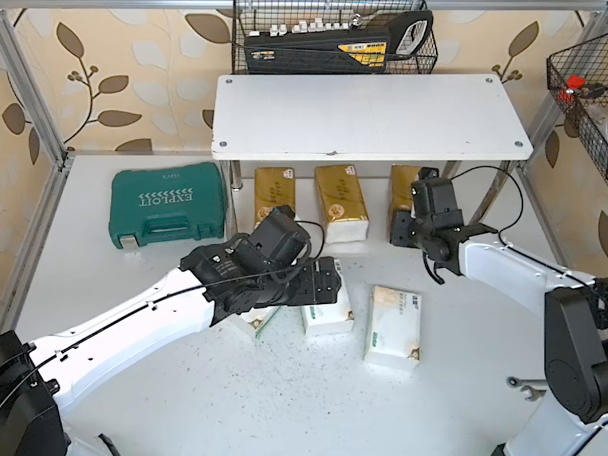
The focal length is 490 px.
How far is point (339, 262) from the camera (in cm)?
97.1
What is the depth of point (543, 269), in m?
0.56
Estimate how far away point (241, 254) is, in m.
0.60
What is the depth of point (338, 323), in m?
0.89
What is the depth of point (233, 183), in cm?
107.0
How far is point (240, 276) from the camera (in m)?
0.55
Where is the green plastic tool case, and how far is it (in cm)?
(151, 205), 106.6 cm
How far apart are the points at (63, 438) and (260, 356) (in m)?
0.50
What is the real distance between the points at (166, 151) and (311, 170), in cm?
43.3
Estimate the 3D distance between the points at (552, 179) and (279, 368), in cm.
81.4
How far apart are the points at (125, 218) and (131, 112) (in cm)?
27.9
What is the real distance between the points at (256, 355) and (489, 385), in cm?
40.9
